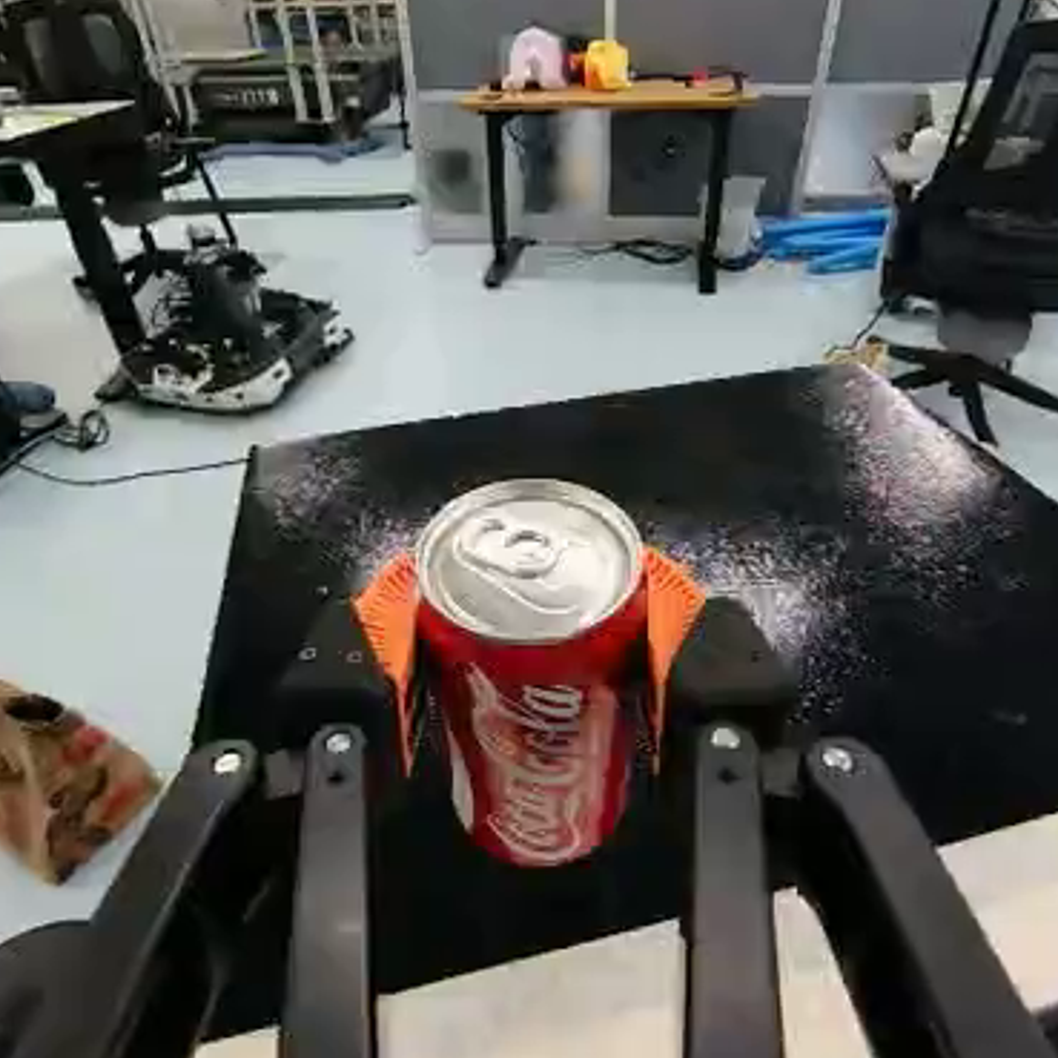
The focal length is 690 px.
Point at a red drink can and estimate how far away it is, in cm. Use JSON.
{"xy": [546, 721], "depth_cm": 16.0}
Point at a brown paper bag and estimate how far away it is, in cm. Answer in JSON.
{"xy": [18, 755], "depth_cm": 90.3}
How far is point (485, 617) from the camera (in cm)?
14.9
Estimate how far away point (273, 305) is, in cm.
229.6
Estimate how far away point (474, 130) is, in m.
3.038
